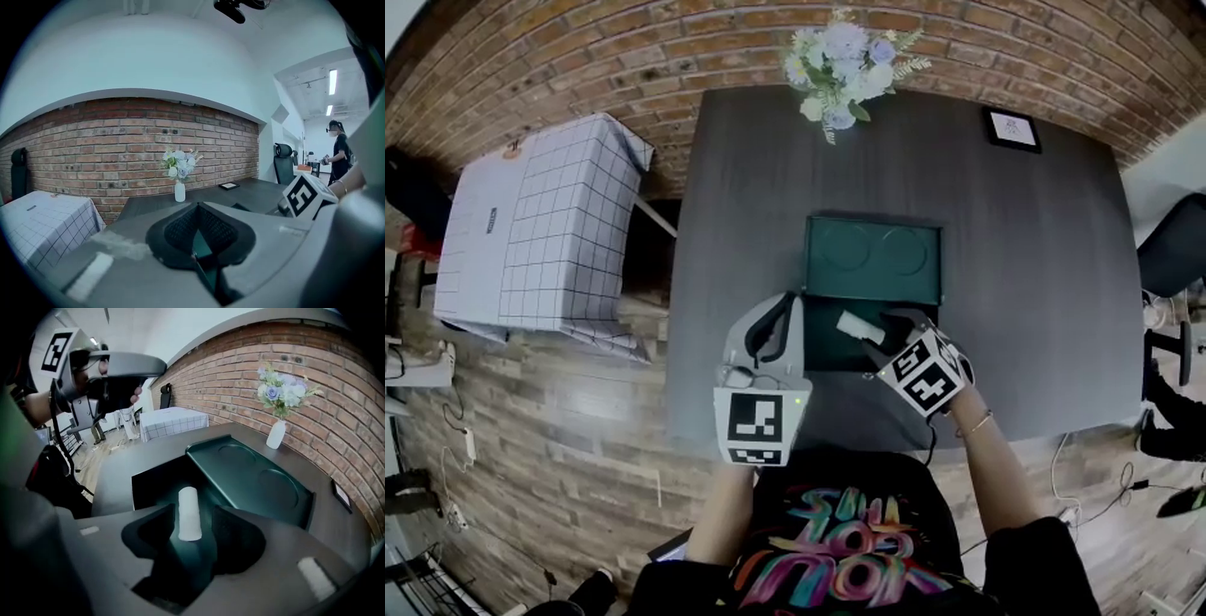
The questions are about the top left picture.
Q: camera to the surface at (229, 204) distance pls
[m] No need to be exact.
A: It's 0.45 m away.
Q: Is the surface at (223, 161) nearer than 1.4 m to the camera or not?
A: yes
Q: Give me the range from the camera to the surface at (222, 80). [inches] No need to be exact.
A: Looks like 24 in.
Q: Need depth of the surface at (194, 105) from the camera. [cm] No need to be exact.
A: The camera is 67 cm from the surface at (194, 105).
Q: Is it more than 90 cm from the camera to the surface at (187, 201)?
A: no
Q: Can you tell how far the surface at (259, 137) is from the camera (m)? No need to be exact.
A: About 1.02 m from the camera.
